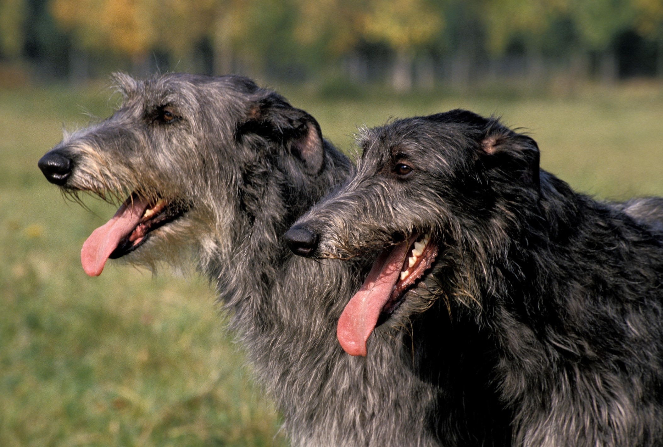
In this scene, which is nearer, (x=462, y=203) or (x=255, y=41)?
(x=462, y=203)

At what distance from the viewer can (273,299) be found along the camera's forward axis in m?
3.45

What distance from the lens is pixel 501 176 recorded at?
2814mm

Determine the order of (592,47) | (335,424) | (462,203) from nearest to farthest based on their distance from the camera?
(462,203), (335,424), (592,47)

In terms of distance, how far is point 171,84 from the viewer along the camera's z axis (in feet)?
12.2

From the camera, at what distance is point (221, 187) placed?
3.56m

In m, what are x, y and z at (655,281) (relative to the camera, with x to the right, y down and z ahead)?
(1.37, 0.24, 3.11)

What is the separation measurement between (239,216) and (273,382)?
32.4 inches

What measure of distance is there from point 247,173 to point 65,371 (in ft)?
9.01

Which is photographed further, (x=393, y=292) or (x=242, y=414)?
(x=242, y=414)

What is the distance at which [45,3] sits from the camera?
202 feet

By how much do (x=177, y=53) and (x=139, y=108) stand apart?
3953 cm

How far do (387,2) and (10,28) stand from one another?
27.5m

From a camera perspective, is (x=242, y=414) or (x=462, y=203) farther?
(x=242, y=414)

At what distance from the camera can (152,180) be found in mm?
3648

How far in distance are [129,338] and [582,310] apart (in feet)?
13.1

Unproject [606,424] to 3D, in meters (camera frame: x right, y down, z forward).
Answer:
(1.09, 0.80, 2.92)

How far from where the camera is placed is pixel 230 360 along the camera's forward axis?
5.38 meters

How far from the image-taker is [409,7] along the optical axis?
1581 inches

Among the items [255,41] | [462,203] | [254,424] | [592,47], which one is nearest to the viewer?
[462,203]

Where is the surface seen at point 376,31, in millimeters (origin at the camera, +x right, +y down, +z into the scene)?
(2561, -10810, 41531)

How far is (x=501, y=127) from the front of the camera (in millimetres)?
2855

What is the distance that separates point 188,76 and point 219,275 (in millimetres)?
1021
